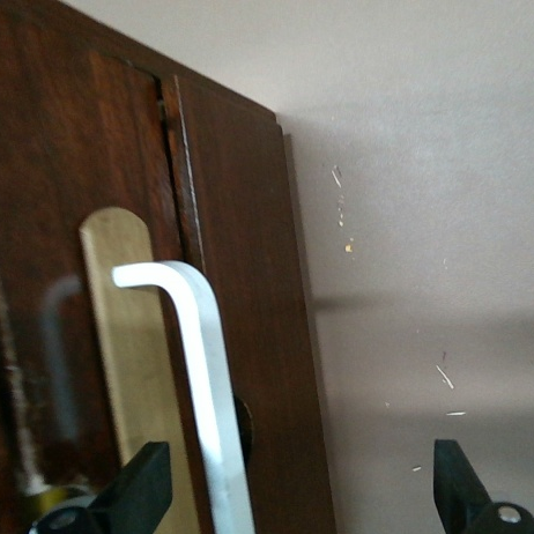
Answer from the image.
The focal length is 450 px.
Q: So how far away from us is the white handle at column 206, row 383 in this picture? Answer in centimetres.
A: 14.8 cm
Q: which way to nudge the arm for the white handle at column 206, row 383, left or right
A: left
